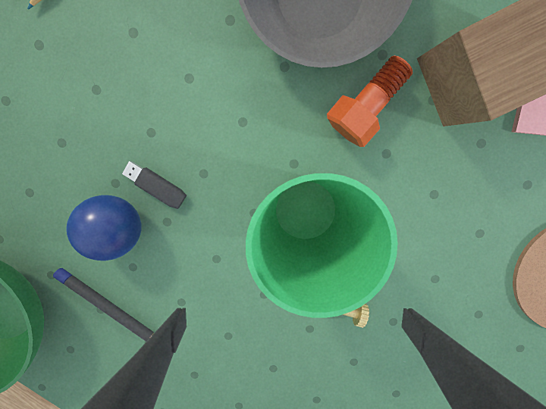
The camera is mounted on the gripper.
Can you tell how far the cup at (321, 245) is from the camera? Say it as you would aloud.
two hundred twenty-nine millimetres
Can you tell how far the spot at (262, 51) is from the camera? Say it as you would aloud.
two hundred twenty-five millimetres
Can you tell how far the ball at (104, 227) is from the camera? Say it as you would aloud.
two hundred five millimetres
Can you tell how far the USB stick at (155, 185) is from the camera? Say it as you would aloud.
two hundred thirty-six millimetres
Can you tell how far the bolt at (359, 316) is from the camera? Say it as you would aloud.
two hundred forty-five millimetres
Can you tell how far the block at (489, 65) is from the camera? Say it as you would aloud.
one hundred seventy-three millimetres
